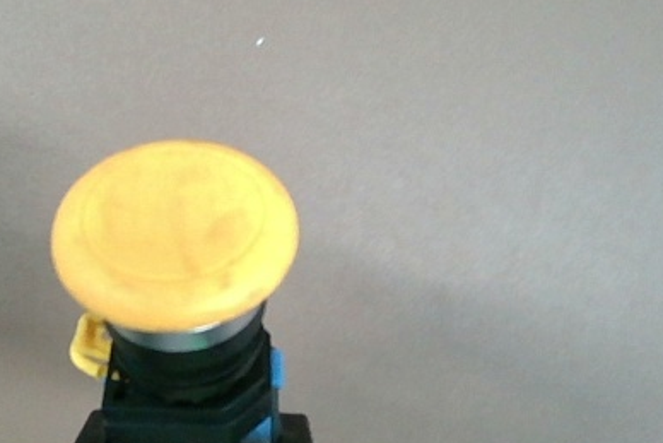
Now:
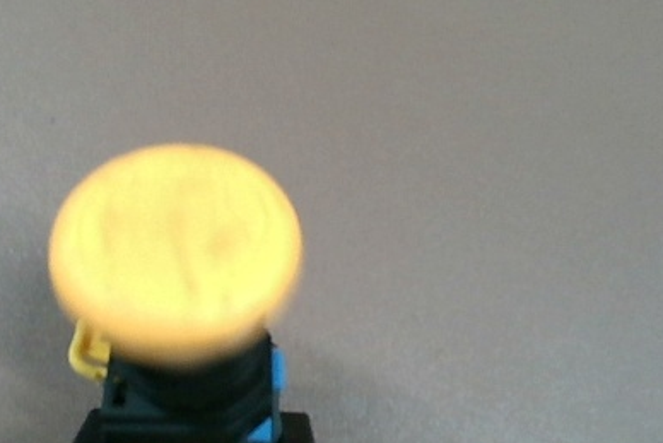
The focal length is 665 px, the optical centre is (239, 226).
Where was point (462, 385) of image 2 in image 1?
[406, 422]
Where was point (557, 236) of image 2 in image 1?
[474, 316]
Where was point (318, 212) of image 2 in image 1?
[311, 325]
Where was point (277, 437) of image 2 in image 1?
on the gripper
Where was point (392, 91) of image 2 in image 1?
[361, 222]
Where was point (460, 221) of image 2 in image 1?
[408, 315]
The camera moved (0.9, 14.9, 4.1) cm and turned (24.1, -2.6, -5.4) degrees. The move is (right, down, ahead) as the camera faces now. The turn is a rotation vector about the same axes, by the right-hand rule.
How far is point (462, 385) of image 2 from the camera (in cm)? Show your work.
Match in image 1: (406, 422)
Lens distortion: small
Corrected for the turn = (406, 422) rotated by (-24.1, 2.6, 5.4) degrees = (448, 824)
Parallax in y = 824 - 385 = 439 px
Pixels from centre = 824 - 226 = 598 px
Depth = (focal length × move down - pixels from centre × move ahead) / parallax = (665 × 14.9 - 598 × 4.1) / 439 = (9908.5 - 2451.8) / 439 = 7456.7 / 439 = 17.0 cm
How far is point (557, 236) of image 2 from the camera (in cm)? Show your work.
Match in image 1: (474, 316)
Lens distortion: small
Corrected for the turn = (474, 316) rotated by (-24.1, 2.6, 5.4) degrees = (528, 673)
Parallax in y = 673 - 236 = 437 px
Pixels from centre = 673 - 226 = 447 px
Depth = (focal length × move down - pixels from centre × move ahead) / parallax = (665 × 14.9 - 447 × 4.1) / 437 = (9908.5 - 1832.7) / 437 = 8075.8 / 437 = 18.5 cm
